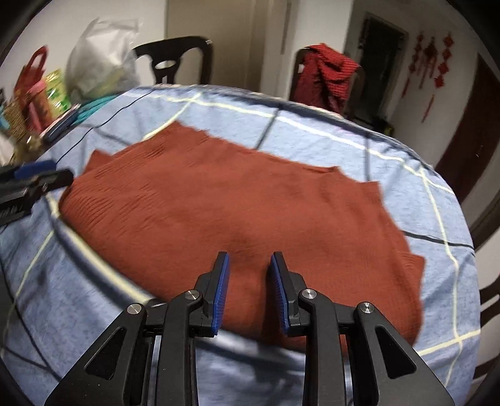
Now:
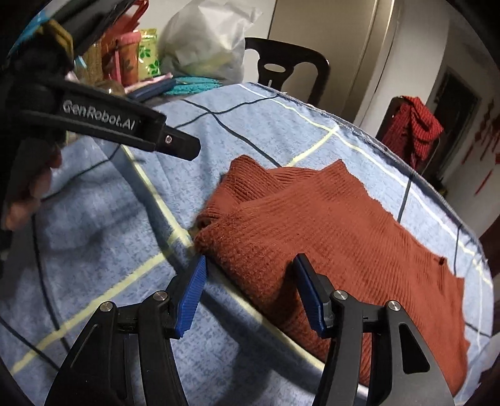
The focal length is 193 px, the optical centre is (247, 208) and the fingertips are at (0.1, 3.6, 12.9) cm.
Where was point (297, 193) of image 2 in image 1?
[121, 160]
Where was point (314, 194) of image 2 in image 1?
[138, 156]
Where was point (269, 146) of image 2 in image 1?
[129, 136]
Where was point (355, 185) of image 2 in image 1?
[190, 135]
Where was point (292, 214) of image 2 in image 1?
[111, 175]
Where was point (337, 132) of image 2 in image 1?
[197, 98]
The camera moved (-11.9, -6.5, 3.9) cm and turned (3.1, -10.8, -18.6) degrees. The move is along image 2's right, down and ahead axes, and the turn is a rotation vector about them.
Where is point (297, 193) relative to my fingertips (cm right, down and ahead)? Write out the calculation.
Same point in image 1: (121, 160)
Lens distortion: too large to triangulate
Depth by eye ≈ 16.0 cm
Right of the camera ≈ 4.3 cm
Down from the camera ≈ -1.3 cm
Offset = (right, down, depth) - fingertips = (4.3, -1.3, 16.0) - (0.1, 3.6, 12.9) = (4.2, -4.9, 3.1) cm
Is that point where the fingertips would close? no
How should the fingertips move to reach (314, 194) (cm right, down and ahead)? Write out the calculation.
Same point in image 1: (138, 156)
Lens distortion: too large to triangulate
Depth by eye ≈ 16.7 cm
Right of the camera ≈ 6.0 cm
Down from the camera ≈ -1.3 cm
Offset = (right, down, depth) - fingertips = (6.0, -1.3, 16.7) - (0.1, 3.6, 12.9) = (5.9, -4.9, 3.8) cm
Is that point where the fingertips would close? no
